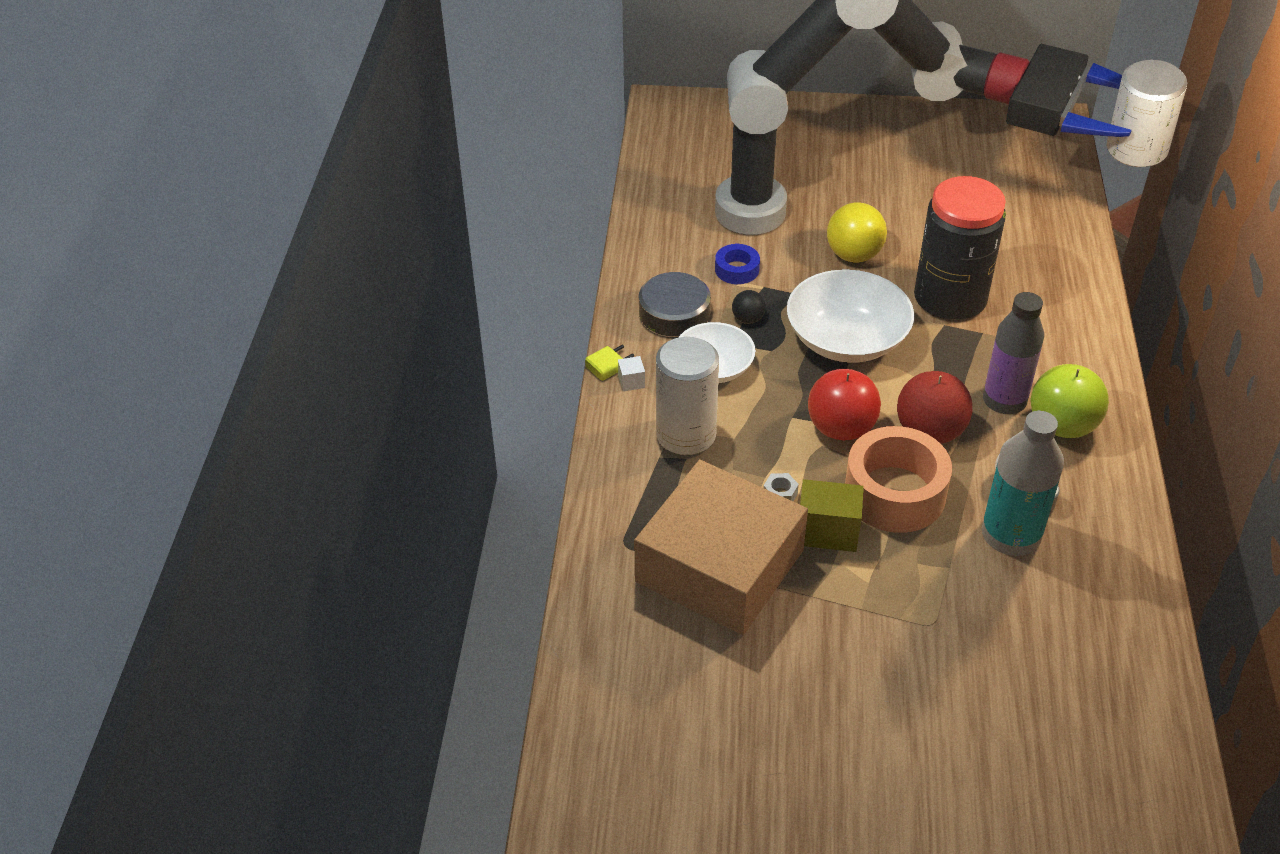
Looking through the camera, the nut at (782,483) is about 1.6 m away.
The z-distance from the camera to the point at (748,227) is 1.9 m.
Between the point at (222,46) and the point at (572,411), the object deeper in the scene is the point at (222,46).
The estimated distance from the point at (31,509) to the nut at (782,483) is 1.7 m.
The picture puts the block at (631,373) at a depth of 1.7 m.
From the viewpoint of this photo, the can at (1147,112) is 1.7 m away.
